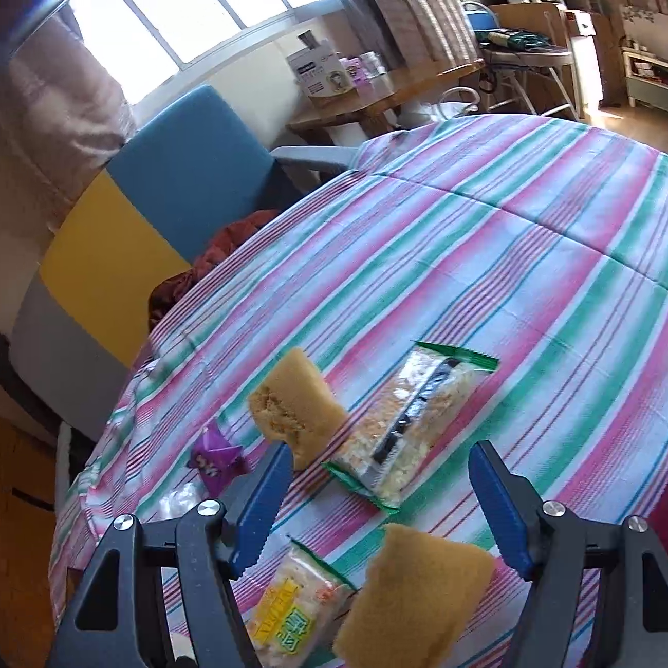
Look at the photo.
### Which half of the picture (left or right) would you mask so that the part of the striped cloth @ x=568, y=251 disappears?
Right

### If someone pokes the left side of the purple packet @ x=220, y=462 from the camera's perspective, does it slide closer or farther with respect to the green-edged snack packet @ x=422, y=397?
Closer

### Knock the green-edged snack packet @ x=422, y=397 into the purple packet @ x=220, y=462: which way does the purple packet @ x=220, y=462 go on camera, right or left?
Left

